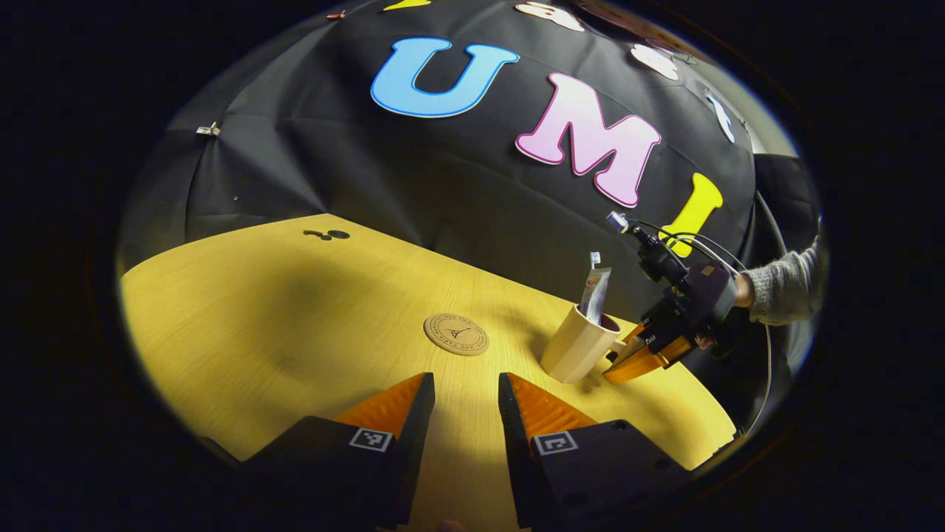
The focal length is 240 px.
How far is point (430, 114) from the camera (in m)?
0.41
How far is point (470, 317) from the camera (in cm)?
37.5
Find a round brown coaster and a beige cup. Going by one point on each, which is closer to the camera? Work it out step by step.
Round brown coaster: at (454, 333), depth ≈ 30.6 cm
Beige cup: at (582, 340), depth ≈ 25.8 cm
Compare the depths: 25.8 < 30.6
Answer: beige cup
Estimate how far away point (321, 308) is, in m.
0.24
